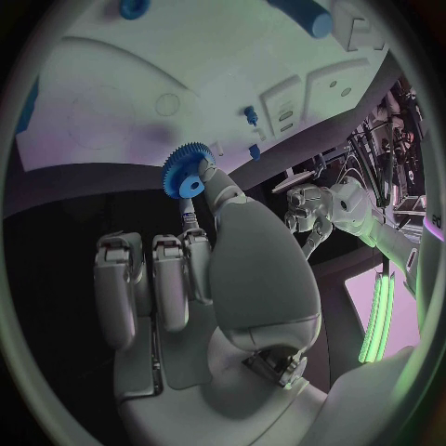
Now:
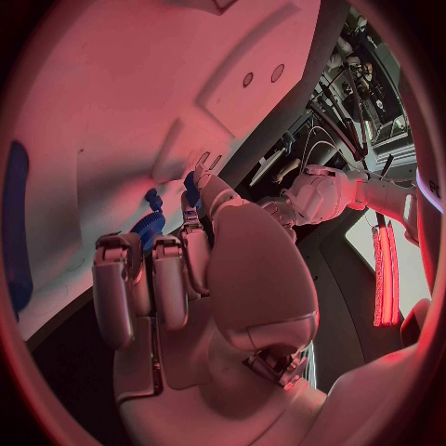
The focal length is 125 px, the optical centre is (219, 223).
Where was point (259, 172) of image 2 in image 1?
[284, 183]
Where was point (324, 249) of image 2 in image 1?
[321, 285]
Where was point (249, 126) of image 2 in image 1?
[313, 119]
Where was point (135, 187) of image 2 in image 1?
[251, 93]
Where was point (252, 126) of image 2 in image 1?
[314, 120]
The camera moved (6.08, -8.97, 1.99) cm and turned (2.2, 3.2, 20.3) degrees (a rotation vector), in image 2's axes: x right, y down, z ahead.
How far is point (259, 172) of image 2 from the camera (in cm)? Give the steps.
Same point in image 1: (284, 183)
Lens distortion: too large to triangulate
Depth ≈ 148.9 cm
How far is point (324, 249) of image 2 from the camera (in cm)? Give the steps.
Same point in image 1: (321, 285)
Lens distortion: too large to triangulate
Depth ≈ 182.7 cm
